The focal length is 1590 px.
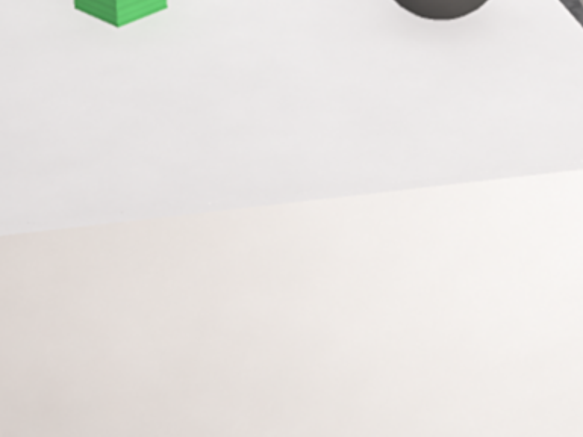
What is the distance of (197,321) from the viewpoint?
69.3cm

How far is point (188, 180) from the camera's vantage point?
27.10 inches

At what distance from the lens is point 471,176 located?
69.1cm

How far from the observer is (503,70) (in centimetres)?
78.0

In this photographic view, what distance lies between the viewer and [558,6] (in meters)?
0.846

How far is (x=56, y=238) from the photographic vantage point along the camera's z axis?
656mm

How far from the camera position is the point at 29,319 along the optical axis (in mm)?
674
